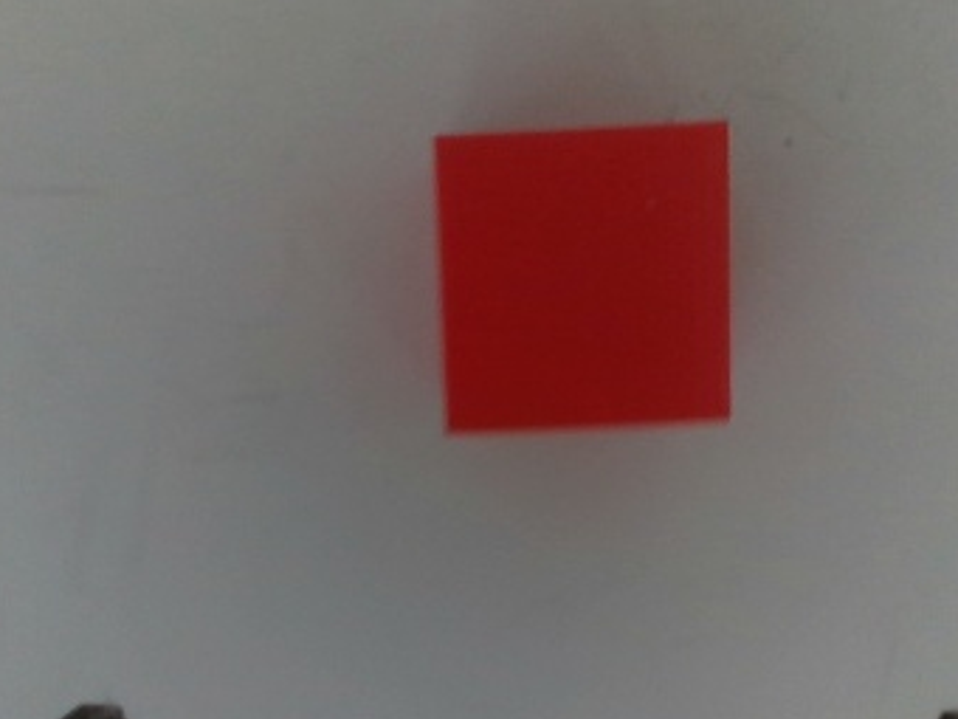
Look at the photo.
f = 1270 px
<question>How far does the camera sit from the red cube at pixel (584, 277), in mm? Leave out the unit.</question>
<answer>209</answer>
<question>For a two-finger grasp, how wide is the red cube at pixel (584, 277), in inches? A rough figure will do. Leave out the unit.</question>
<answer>2</answer>
